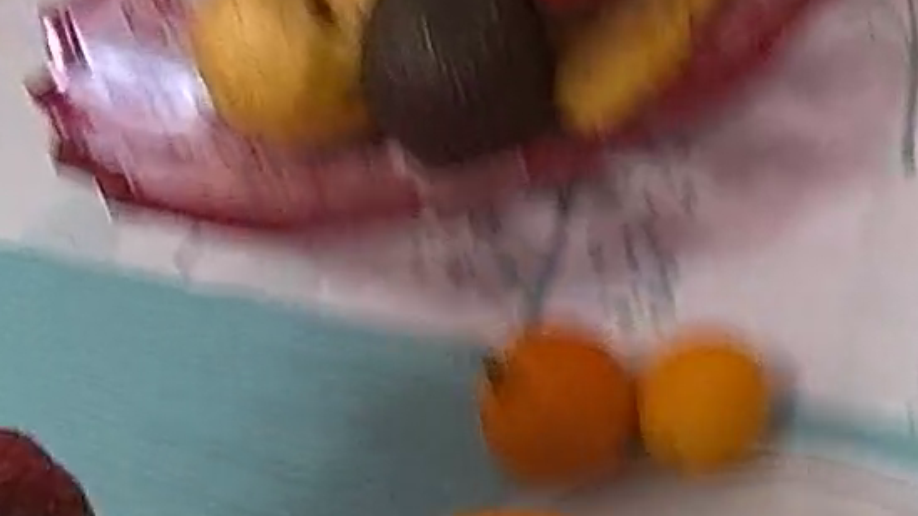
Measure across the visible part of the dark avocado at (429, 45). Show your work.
True size ~ 5.3 cm
Endpoints: (362, 68), (538, 9)
Size in the image = sqrt((538 - 362)**2 + (68 - 9)**2) = 186 px
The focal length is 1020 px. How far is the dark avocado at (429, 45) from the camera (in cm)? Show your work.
Distance = focal length * true size / size in the image = 1020 * 5.3 / 186 = 29.1 cm
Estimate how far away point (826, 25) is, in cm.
33.2
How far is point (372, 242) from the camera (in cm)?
32.3
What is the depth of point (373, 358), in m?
0.298
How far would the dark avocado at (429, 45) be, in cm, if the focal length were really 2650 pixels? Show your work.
Distance = focal length * true size / size in the image = 2650 * 5.3 / 186 = 75.5 cm
